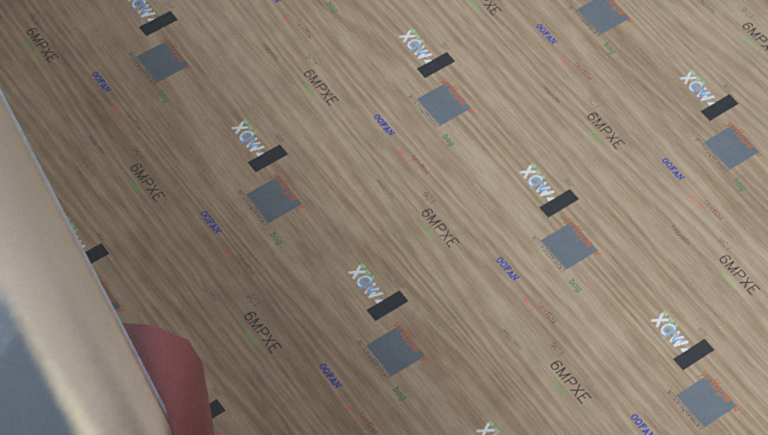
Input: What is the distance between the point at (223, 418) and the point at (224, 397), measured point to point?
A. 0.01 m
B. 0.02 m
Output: B
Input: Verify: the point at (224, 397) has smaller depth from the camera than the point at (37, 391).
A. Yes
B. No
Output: B
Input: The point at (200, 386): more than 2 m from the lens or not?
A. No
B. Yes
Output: A
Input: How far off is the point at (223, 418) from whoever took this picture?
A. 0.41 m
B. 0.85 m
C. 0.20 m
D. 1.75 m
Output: D
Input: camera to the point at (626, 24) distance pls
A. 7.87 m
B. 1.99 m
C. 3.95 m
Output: B
